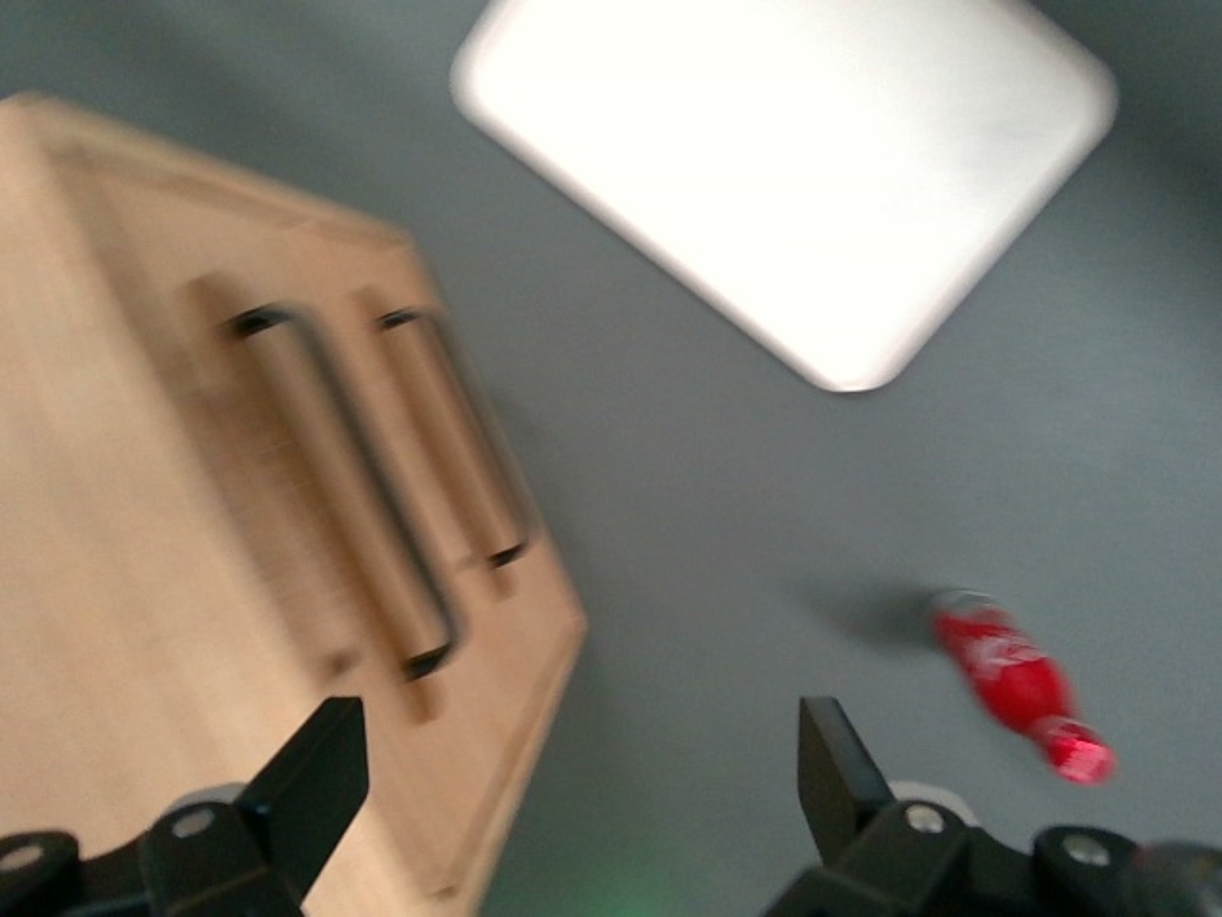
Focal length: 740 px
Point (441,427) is 11.2 centimetres above the table.
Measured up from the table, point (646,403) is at 0.0 centimetres.
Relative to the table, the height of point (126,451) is 33.3 centimetres.
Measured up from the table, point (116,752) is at 33.3 centimetres.
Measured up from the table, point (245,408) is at 28.6 centimetres.
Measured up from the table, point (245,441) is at 29.6 centimetres.
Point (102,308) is 33.2 centimetres above the table.
